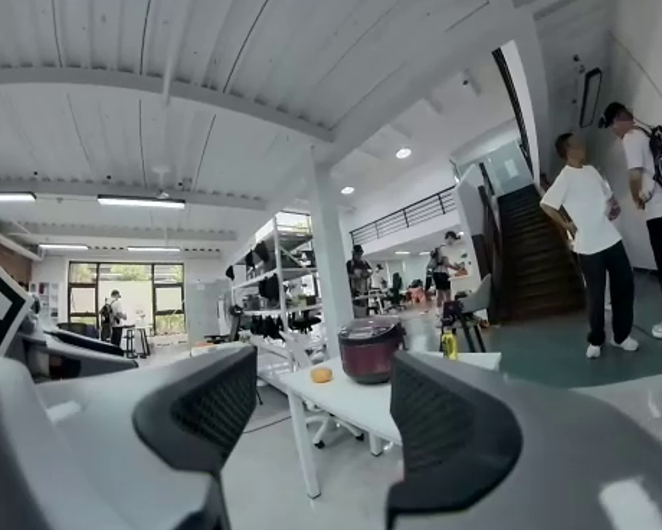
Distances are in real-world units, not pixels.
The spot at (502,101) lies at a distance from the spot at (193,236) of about 8.73 metres.
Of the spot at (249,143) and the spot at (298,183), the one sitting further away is the spot at (298,183).
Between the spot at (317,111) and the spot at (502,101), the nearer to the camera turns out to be the spot at (317,111).
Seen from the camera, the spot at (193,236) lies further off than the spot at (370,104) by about 2.63 metres.
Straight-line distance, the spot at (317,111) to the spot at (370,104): 0.53 metres.
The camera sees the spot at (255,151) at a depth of 2.28 metres.
